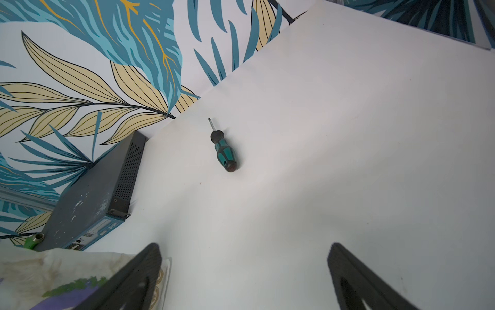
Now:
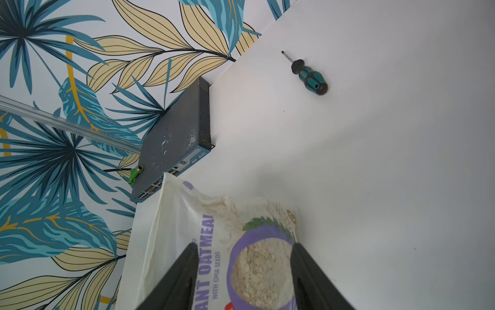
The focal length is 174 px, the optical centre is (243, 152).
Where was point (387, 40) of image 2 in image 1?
[290, 124]
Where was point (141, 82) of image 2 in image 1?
[61, 132]
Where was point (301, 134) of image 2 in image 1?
[209, 216]
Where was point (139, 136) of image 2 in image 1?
[58, 190]
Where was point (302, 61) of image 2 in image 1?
[221, 132]
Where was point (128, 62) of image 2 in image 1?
[45, 110]
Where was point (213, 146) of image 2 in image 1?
[128, 215]
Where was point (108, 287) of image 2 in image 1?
out of view
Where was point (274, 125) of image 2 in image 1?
[189, 198]
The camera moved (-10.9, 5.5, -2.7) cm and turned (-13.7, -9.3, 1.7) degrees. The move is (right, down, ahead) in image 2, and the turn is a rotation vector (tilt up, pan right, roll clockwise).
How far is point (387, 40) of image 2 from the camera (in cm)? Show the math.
Same point in image 1: (290, 124)
Lens distortion: small, but non-square pixels can throw off triangulation
Depth ~ 26.6 cm
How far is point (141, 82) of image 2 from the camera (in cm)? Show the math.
Same point in image 1: (61, 132)
Lens distortion: small
Corrected for the turn = (61, 132) rotated by (13.7, 9.3, -1.7) degrees = (104, 98)
Shift in x = 104 - 141 = -37 px
Pixels from centre = 104 - 243 = -139 px
Depth = (focal length * move right - pixels from centre * move ahead) / shift = (174 * (-10.9) - (-139) * (-2.7)) / (-37) = (-1896.6 - 375.3) / (-37) = -2271.9 / (-37) = 61.4 cm
